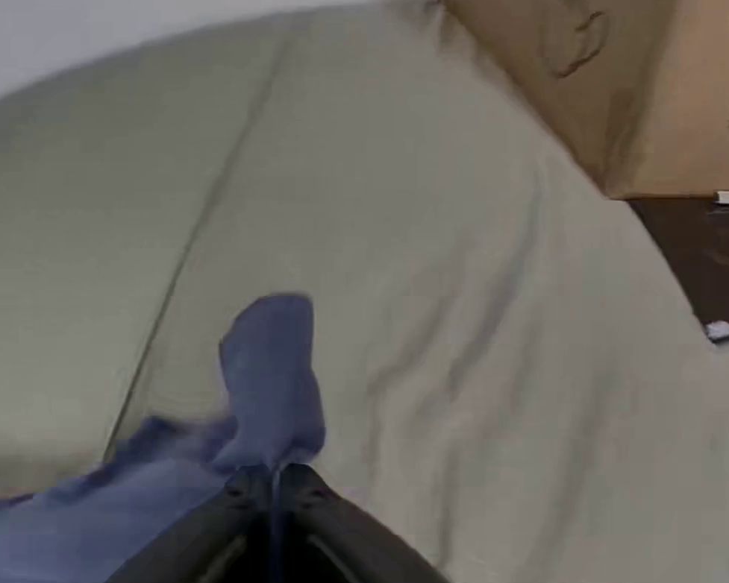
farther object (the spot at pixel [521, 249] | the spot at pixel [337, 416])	the spot at pixel [521, 249]
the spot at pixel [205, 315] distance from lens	29.5 cm
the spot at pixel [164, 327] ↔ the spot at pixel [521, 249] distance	28.5 cm
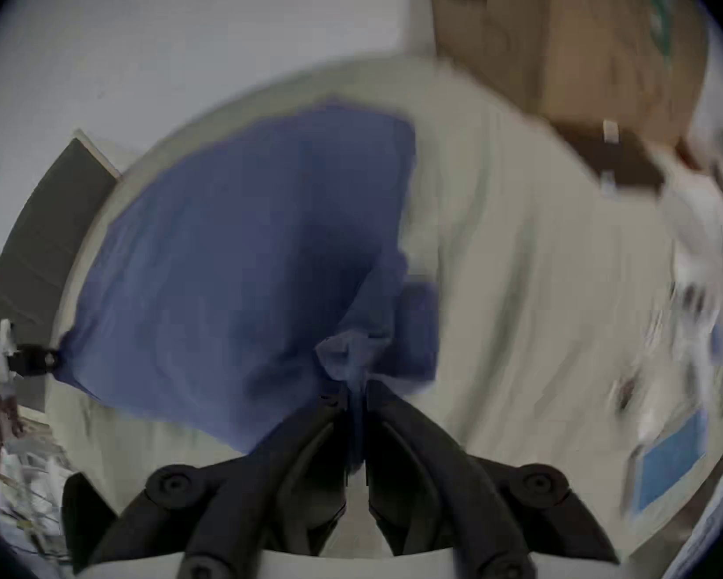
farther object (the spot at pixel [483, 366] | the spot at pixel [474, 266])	the spot at pixel [474, 266]
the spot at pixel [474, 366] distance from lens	14.3 cm
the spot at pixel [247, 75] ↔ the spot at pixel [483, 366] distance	87.2 cm
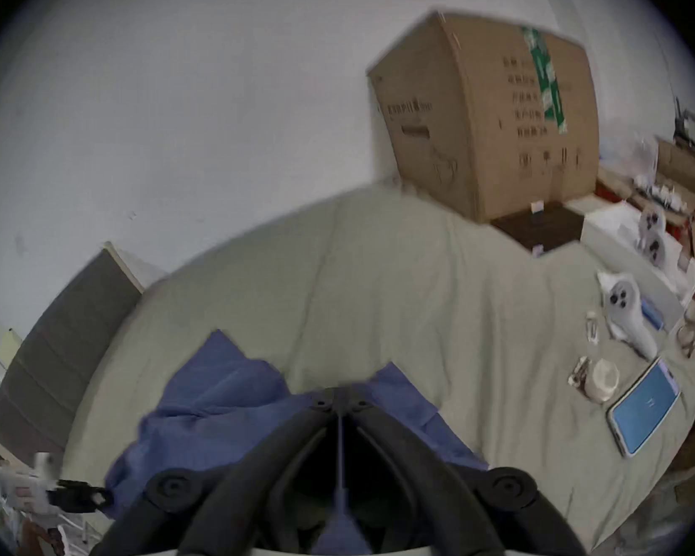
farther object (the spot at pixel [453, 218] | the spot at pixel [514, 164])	the spot at pixel [453, 218]
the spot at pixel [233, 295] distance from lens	58.3 cm
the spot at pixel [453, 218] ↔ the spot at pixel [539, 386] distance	44.0 cm
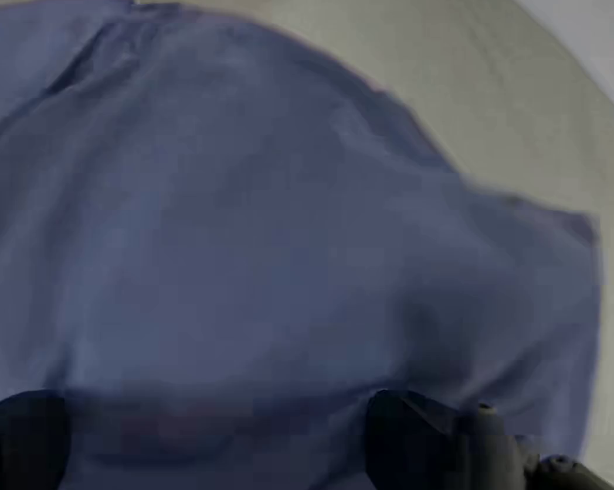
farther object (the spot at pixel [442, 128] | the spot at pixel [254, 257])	the spot at pixel [442, 128]
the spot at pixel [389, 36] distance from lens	18.4 cm
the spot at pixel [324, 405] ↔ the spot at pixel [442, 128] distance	14.4 cm
